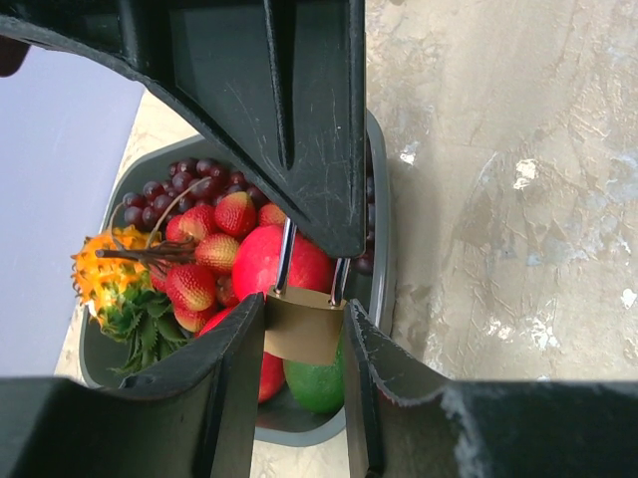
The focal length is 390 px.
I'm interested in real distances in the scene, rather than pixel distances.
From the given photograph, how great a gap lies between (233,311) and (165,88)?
68mm

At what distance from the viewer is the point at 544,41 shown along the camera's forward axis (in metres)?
0.28

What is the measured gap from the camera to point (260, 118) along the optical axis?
0.367 ft

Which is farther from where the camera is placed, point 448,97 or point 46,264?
point 46,264

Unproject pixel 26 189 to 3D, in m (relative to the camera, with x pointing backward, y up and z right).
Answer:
(-0.504, 0.069, -0.392)

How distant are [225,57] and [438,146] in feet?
0.78

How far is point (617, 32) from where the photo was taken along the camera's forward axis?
0.26 meters

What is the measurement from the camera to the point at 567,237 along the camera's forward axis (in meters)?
0.24

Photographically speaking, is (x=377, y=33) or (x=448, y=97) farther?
(x=377, y=33)

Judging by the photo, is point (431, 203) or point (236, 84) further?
point (431, 203)

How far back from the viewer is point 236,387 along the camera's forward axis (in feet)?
0.30

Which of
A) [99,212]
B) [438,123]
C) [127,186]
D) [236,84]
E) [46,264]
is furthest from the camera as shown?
[99,212]

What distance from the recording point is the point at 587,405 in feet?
0.11

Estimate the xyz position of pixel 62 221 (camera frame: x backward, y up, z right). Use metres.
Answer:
(-0.541, 0.029, -0.370)

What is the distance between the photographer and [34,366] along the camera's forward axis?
0.53 metres

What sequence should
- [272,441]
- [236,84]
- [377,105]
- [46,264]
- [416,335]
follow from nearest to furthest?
1. [236,84]
2. [272,441]
3. [416,335]
4. [377,105]
5. [46,264]

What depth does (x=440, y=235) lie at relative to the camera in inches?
11.47

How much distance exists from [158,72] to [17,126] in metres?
0.53

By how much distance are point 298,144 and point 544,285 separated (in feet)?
0.67

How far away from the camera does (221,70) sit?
0.355ft

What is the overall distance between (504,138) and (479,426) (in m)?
0.29

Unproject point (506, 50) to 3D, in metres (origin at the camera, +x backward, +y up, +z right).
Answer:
(-0.298, 0.149, 0.141)

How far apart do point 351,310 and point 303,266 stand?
0.15 meters
